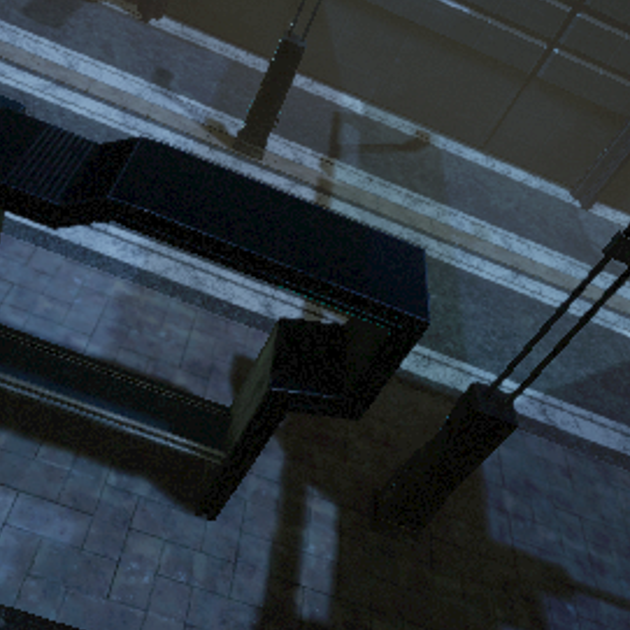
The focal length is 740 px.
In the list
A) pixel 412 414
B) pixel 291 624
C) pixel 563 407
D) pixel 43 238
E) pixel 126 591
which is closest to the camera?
pixel 126 591

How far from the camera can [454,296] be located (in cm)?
1422

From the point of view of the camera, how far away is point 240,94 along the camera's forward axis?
650 inches

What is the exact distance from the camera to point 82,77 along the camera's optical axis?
14.2 meters

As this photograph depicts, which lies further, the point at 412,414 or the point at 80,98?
the point at 80,98

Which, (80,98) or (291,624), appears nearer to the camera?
(291,624)

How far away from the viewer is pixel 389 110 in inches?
757

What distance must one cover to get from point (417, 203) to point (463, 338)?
13.3ft

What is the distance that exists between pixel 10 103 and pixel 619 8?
15.0 metres

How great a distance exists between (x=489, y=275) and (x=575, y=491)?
16.4 ft

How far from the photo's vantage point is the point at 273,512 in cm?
914

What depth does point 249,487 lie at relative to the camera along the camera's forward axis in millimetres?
9246

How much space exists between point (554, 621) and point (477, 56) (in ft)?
43.2

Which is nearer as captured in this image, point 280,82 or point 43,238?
point 43,238

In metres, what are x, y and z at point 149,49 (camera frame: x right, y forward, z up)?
(-3.77, 16.25, 6.02)

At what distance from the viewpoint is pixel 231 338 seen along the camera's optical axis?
1092 centimetres

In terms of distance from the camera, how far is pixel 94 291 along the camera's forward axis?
10.4 metres

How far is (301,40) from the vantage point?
13.4m

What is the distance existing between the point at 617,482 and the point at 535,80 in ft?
34.2

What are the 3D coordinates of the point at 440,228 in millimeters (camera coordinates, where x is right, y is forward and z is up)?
(2573, 15813, 1860)

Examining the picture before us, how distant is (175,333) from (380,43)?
10876mm

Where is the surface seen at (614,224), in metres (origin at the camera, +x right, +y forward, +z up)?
(7.68, 19.83, 2.42)

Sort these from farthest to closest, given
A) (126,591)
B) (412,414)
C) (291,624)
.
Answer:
(412,414) > (291,624) > (126,591)
